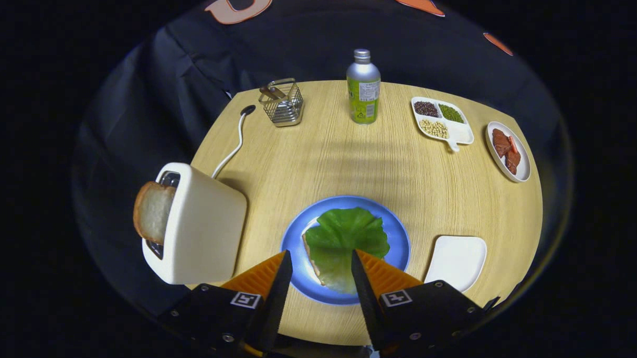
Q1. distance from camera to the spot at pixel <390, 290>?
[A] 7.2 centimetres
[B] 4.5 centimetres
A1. A

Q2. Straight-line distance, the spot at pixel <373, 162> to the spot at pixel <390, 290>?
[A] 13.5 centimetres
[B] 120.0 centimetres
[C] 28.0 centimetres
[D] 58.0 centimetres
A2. C

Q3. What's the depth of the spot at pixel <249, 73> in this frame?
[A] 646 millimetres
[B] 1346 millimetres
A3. A

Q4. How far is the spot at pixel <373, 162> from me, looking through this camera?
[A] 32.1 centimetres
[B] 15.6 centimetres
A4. A

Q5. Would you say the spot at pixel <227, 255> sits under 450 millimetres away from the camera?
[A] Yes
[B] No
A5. A

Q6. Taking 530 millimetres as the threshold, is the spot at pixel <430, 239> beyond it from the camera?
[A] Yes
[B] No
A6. B

